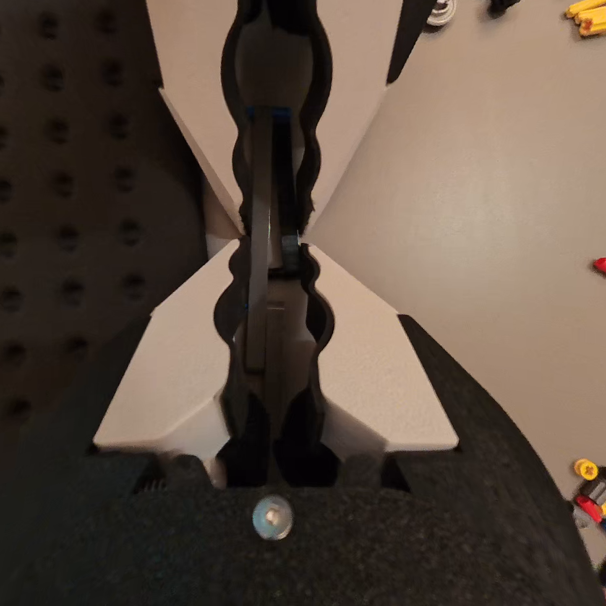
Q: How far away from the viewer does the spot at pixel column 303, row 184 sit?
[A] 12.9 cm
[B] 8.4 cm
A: [A] 12.9 cm
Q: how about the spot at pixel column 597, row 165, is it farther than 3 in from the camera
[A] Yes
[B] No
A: [A] Yes
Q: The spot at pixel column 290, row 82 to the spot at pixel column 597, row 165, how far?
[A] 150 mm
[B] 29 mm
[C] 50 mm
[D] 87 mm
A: [A] 150 mm
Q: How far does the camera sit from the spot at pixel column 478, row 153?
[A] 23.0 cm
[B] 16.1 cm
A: [B] 16.1 cm
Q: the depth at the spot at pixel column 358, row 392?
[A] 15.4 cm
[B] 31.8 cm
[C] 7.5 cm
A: [C] 7.5 cm
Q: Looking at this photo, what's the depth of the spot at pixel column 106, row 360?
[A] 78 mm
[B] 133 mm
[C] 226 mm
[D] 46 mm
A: [A] 78 mm
